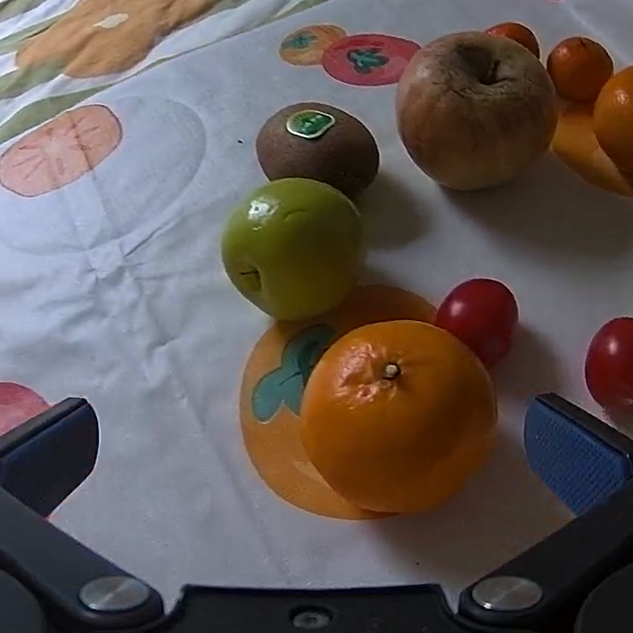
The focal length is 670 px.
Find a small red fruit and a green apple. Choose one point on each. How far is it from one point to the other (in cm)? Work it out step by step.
Small red fruit: pixel (479, 311), depth ≈ 23.1 cm
Green apple: pixel (290, 250), depth ≈ 24.0 cm
Gap in the image plane ≈ 7.1 cm
Depth gap = 24.0 - 23.1 = 0.9 cm
Total distance = sqrt(gap in the image plane^2 + depth gap^2) = sqrt(7.1^2 + 0.9^2) = 7.2 cm
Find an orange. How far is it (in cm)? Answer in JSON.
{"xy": [399, 404], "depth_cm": 18.3}
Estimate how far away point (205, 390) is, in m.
0.250
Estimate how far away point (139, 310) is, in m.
0.281
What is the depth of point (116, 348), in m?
0.270
